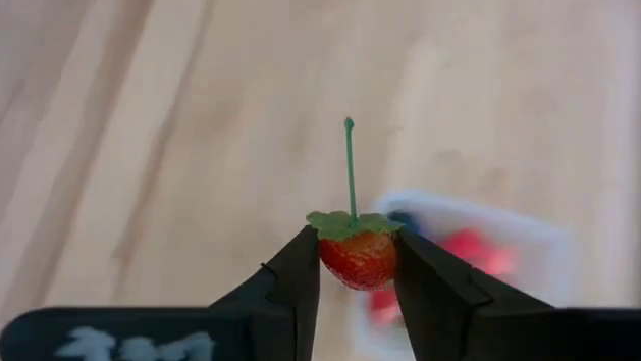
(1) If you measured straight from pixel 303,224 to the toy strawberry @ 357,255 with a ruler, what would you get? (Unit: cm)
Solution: Around 18.9 cm.
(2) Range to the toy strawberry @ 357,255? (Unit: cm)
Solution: Around 9.2 cm.
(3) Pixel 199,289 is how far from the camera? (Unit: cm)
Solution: Around 25.7 cm.
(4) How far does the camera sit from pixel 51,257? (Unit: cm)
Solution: Around 24.2 cm.
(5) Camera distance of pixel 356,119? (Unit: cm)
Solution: Around 29.9 cm.
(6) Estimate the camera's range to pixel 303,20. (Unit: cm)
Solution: Around 30.1 cm.
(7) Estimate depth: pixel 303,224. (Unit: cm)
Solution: Around 27.9 cm.
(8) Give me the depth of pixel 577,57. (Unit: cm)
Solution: Around 35.5 cm.
